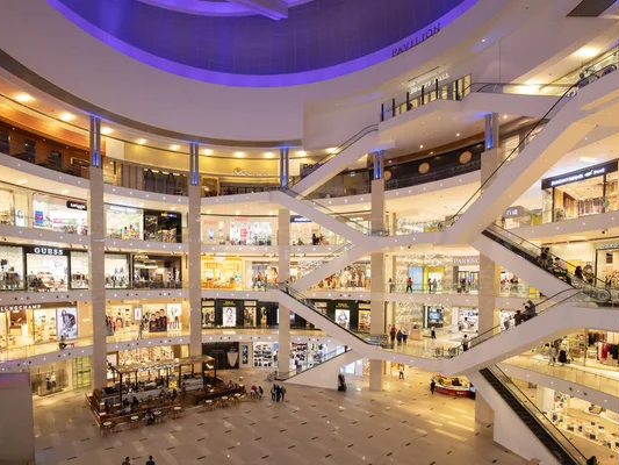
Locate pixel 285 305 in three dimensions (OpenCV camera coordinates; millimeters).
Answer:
(-1230, 3637, 20574)

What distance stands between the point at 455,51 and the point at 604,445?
14662mm

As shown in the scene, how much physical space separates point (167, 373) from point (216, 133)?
478 inches

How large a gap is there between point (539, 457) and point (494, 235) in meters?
6.82

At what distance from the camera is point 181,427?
1509 cm

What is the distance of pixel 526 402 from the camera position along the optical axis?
1327cm

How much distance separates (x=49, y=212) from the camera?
19.9 m

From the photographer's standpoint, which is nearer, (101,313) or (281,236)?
(101,313)

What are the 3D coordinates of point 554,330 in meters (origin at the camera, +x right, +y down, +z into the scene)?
(6.22, 2.49, 10.56)

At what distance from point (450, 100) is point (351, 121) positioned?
734 cm

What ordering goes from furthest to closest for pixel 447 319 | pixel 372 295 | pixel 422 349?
1. pixel 447 319
2. pixel 372 295
3. pixel 422 349

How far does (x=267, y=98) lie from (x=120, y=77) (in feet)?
22.7

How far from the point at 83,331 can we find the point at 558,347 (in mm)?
21200

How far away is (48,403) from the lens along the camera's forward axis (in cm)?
1692

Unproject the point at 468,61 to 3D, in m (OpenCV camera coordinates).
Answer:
(6.41, -6.91, 16.69)

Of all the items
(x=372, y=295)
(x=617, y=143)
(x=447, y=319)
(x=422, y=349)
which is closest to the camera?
(x=617, y=143)

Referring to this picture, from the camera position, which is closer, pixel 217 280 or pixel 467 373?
pixel 467 373

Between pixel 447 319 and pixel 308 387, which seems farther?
pixel 447 319

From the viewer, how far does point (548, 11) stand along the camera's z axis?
13.1m

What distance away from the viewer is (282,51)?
2202 cm

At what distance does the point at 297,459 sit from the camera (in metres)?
12.6

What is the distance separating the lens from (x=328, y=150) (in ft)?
74.7

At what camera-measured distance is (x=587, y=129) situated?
10366 millimetres
